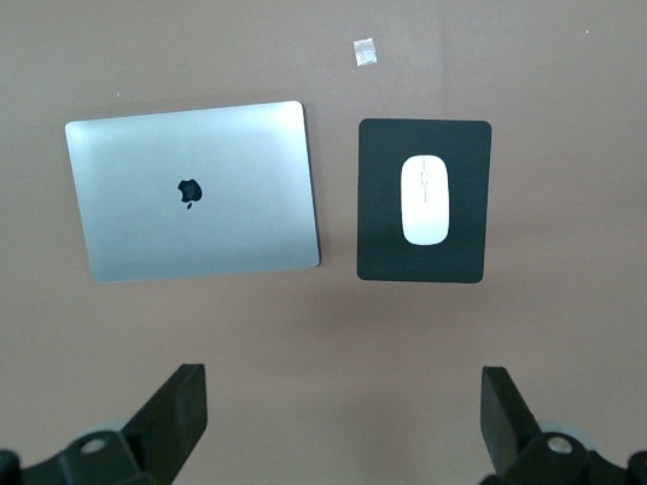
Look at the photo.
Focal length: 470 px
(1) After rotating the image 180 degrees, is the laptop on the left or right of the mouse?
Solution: right
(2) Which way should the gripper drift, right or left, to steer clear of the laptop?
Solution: right
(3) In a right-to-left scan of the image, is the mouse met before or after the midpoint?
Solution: before
